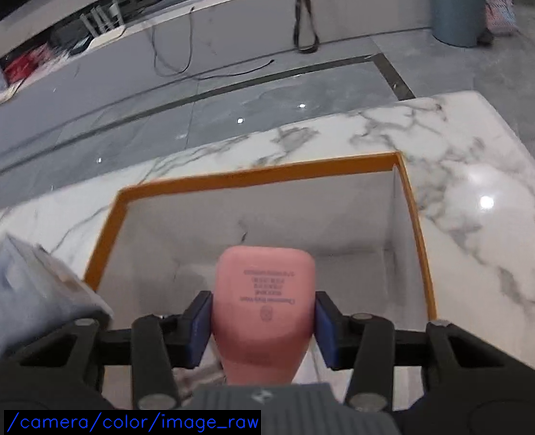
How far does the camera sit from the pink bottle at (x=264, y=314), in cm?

Its depth is about 12.7 cm.

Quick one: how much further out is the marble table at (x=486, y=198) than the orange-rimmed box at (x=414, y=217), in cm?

Depth difference is 12.2 cm.

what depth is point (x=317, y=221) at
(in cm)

Roughly 27.5 cm.

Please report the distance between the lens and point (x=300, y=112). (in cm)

114.7 cm or so.

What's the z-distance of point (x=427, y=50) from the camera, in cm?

Approximately 122.5 cm.

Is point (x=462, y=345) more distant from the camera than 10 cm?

No.

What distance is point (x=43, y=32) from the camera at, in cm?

Somewhere near 145.8 cm.

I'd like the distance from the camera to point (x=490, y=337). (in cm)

Roughly 22.9 cm.

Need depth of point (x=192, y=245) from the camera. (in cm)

Maybe 31.3 cm.

